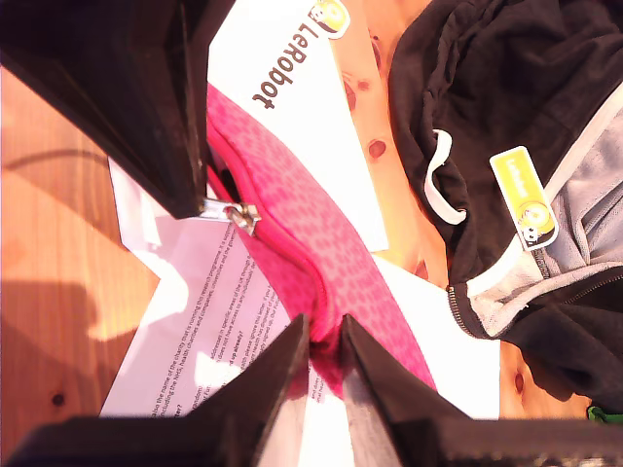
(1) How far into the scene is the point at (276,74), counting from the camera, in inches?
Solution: 15.1 inches
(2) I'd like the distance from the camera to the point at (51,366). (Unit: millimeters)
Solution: 243 millimeters
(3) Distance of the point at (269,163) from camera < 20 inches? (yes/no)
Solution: yes
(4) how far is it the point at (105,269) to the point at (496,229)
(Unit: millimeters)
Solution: 353 millimeters
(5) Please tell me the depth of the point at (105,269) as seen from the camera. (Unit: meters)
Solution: 0.272 meters
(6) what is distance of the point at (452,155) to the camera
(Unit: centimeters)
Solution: 44.3 centimeters
